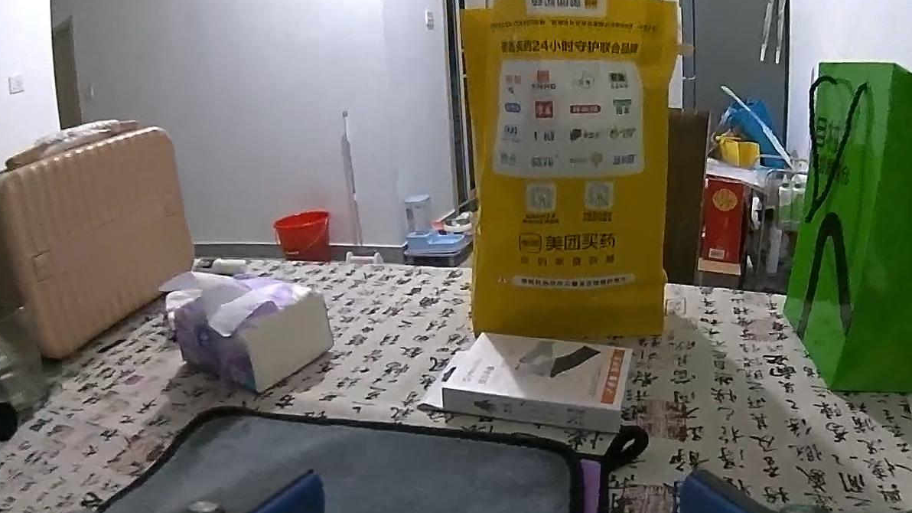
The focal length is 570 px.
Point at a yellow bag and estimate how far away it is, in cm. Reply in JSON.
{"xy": [568, 70], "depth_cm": 39.0}
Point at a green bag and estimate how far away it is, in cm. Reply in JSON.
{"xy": [887, 129], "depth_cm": 32.4}
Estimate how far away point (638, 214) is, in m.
0.46
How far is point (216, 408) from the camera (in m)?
0.41
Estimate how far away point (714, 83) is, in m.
2.58
